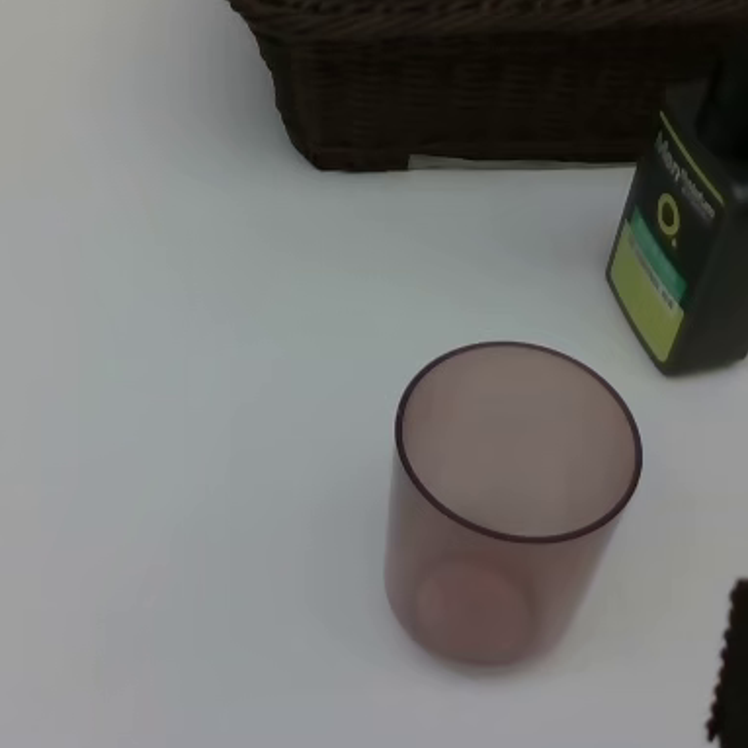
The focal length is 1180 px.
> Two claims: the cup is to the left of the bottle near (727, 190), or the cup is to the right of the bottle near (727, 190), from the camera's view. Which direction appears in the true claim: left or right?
left
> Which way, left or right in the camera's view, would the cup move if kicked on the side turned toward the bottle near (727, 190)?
left
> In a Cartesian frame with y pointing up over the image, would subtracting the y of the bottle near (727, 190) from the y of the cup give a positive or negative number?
negative
